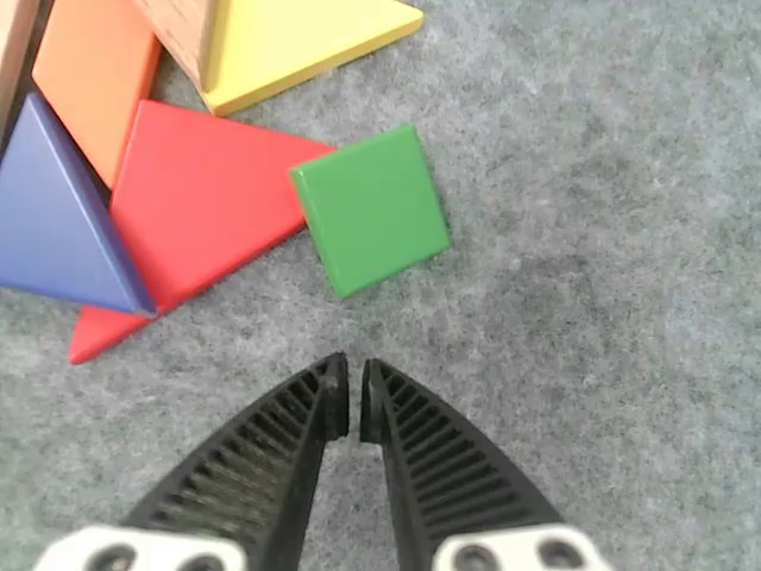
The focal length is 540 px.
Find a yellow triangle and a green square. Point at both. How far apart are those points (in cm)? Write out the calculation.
Yellow triangle: at (299, 41), depth ≈ 15.2 cm
Green square: at (371, 208), depth ≈ 13.5 cm
Gap across the image ≈ 5.3 cm
Depth gap = 15.2 - 13.5 = 1.7 cm
Distance = √(gap across the image² + depth gap²) = √(5.3² + 1.7²) = 5.6 cm
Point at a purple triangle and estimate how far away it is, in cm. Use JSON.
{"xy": [60, 227], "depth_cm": 12.1}
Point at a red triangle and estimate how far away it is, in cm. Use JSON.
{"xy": [203, 202], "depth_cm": 13.6}
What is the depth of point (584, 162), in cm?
17.0
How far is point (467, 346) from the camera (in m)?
0.153
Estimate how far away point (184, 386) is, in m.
0.137
